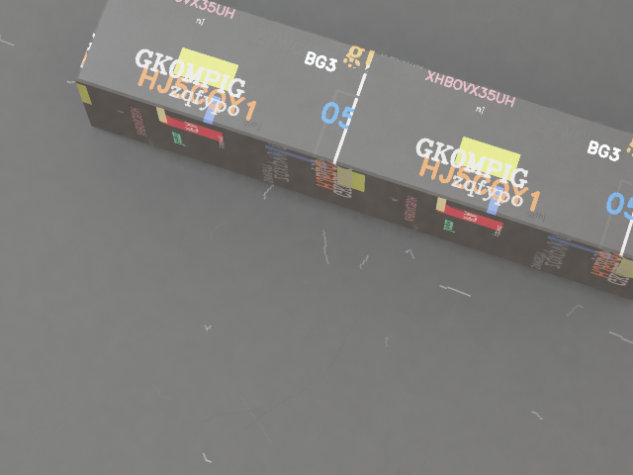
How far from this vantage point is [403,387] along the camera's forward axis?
666 millimetres

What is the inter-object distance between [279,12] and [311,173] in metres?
0.070

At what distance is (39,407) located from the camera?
66.5 cm

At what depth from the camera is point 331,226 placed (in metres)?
0.680

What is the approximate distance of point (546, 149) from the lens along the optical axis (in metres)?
0.637

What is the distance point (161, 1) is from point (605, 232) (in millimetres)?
153

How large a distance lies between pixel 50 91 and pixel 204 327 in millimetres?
94

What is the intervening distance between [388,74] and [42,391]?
14.8 centimetres

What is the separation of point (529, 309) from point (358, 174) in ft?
0.252

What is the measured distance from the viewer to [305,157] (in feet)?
2.104

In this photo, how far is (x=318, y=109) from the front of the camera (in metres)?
0.640

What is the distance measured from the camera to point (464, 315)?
0.672 metres

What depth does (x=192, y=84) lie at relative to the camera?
64.3 centimetres

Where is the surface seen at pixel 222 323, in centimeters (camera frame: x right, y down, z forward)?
(-3.0, 2.7, 67.2)

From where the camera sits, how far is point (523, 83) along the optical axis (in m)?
0.692

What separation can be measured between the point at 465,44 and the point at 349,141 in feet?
0.254

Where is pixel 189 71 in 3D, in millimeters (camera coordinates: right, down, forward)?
(-39, -51, 644)

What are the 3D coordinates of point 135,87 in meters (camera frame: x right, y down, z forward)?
(-0.055, -0.046, 0.643)
